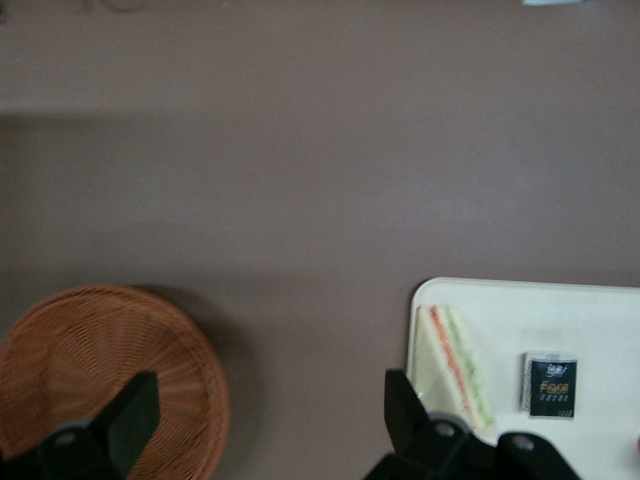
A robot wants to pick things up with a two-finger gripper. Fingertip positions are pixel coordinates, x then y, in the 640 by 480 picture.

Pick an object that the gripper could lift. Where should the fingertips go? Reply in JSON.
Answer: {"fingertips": [[508, 379], [579, 372]]}

